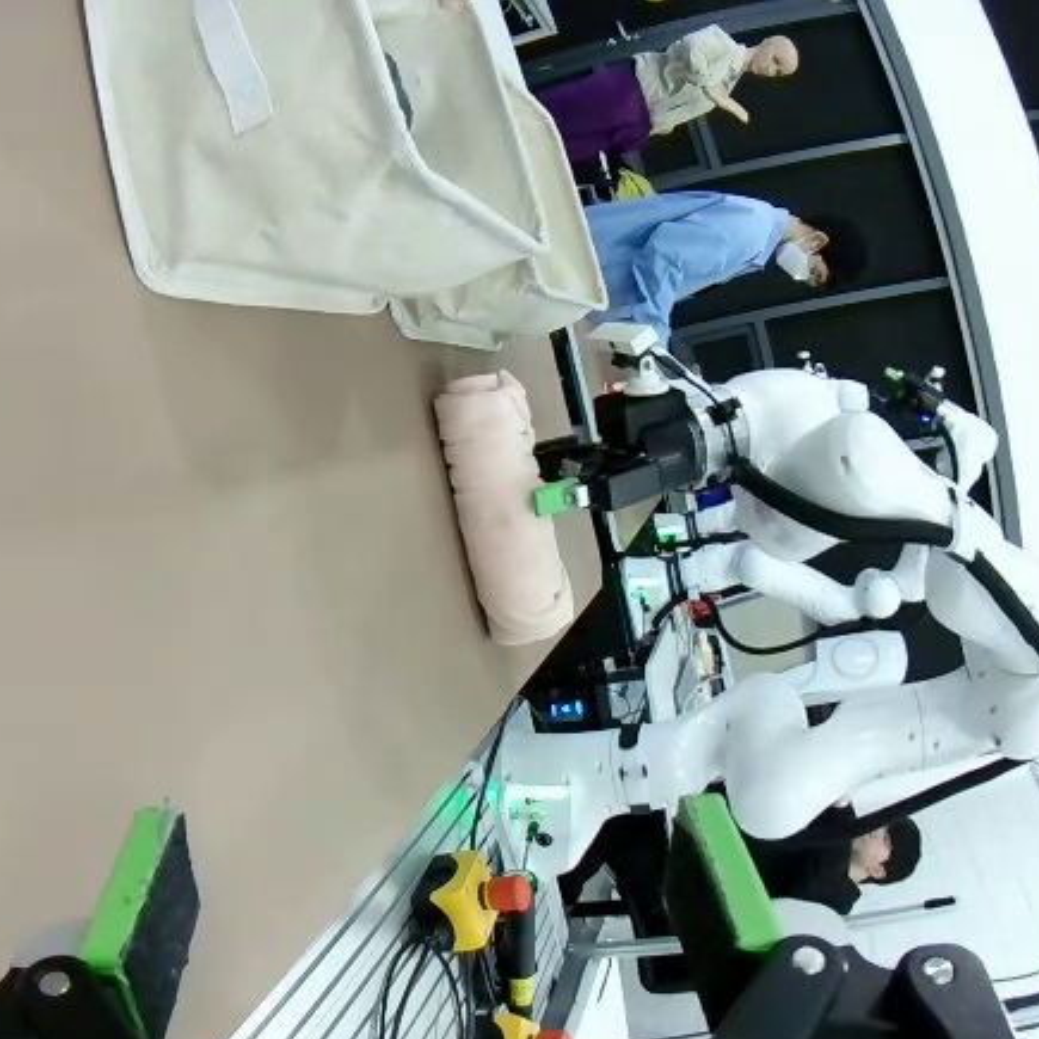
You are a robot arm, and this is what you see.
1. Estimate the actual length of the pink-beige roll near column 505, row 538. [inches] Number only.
8.5
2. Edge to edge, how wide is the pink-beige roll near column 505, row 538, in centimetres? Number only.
6.1
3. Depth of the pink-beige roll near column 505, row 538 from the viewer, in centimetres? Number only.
66.5
